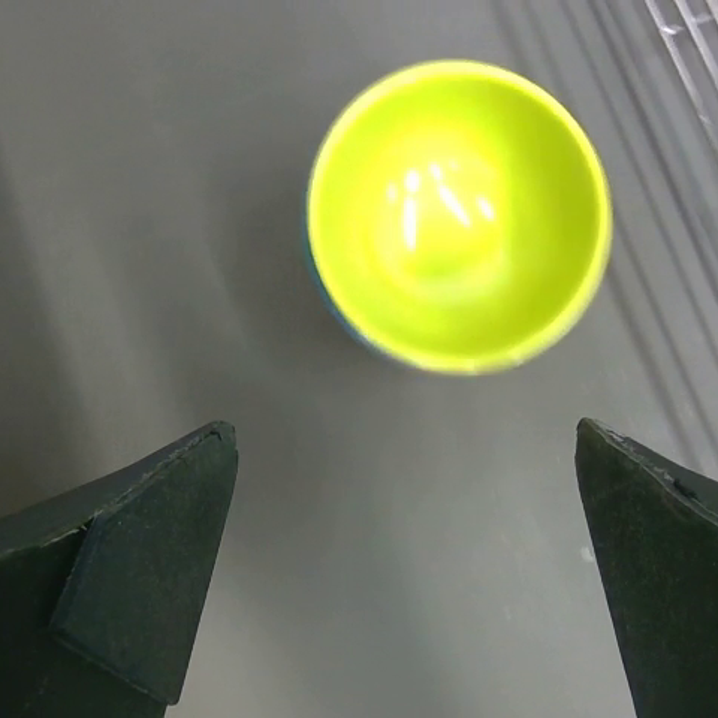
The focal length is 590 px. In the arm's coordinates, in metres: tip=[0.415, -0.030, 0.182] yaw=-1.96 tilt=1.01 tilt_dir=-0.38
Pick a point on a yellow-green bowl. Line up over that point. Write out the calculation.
Yellow-green bowl: at (459, 208)
Spot straight below the gripper: (411, 439)
Gap right in the image ≈ 0.022 m
Gap up in the image ≈ 0.102 m
Image right, in the arm's axes = (cos(yaw), sin(yaw)) = (cos(-1.96), sin(-1.96)) = (-0.379, -0.925)
Image up, in the arm's axes = (-sin(yaw), cos(yaw)) = (0.925, -0.379)
Move = gap right × image right + gap up × image up = 0.022 × (-0.379, -0.925) + 0.102 × (0.925, -0.379) = (0.086, -0.059) m
Goal = tip + move = (0.415, -0.030) + (0.086, -0.059) = (0.501, -0.089) m
Distance to move = √(0.086² + (-0.059)²) = 0.104 m
Lined up before moving (within 0.02 m)? 0.104 ≥ 0.02, so no
